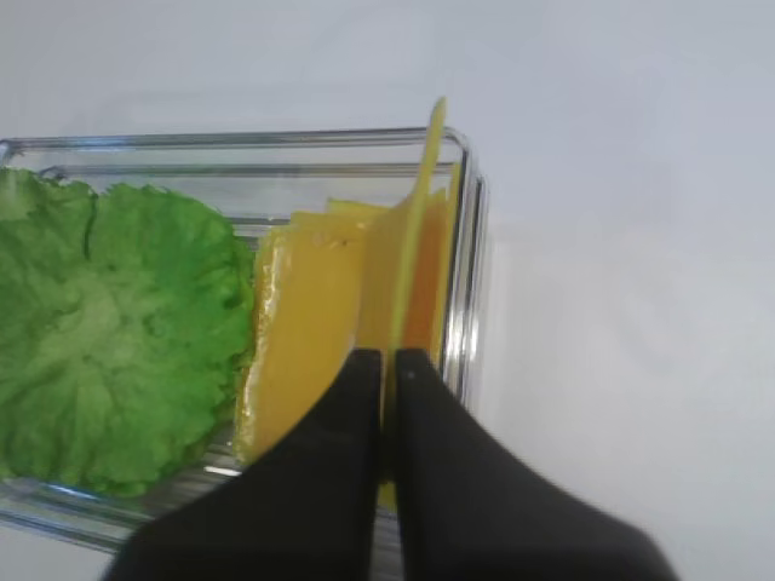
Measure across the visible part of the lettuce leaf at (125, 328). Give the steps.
Real size ≈ 12.0 cm
Edge pixels: (125, 185), (125, 494)
Size in the image = 494 - 185 = 309 px
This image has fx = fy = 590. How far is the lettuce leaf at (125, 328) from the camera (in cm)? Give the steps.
Distance from the camera = focal length * real size / size in the image = 590 * 12.0 / 309 = 22.9 cm
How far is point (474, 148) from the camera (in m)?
0.244
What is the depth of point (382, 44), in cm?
27.1
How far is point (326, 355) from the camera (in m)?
0.204
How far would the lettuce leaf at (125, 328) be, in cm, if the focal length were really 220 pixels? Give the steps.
Distance from the camera = focal length * real size / size in the image = 220 * 12.0 / 309 = 8.5 cm
